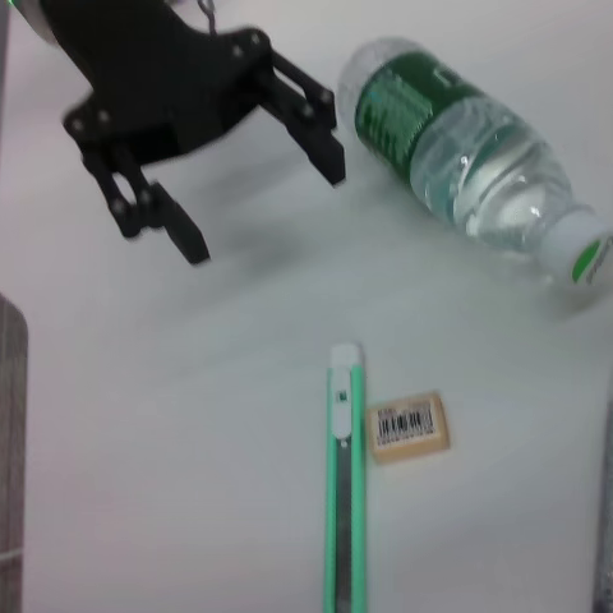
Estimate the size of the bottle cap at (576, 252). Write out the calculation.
Physical size ≈ 2.9 cm
Edge pixels: (553, 275), (605, 224)
Size in the image = √((605 − 553)² + (275 − 224)²) = 73 px
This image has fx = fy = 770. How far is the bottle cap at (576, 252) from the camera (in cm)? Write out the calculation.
Depth = focal length × physical size / size in the image = 770 × 2.9 / 73 = 30.6 cm
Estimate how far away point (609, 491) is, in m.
0.288
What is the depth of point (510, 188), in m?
0.332
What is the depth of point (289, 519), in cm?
31.5
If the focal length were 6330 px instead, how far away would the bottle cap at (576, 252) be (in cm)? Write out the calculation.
Depth = focal length × physical size / size in the image = 6330 × 2.9 / 73 = 251.5 cm
